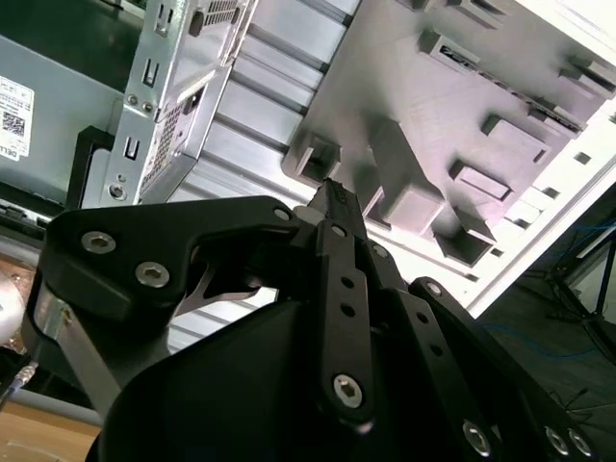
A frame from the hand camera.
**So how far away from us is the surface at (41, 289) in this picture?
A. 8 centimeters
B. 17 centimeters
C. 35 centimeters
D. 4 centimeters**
A.

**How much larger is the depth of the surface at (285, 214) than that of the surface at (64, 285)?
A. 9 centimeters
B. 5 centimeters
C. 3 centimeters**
B.

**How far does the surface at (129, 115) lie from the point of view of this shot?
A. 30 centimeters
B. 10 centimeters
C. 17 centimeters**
C.

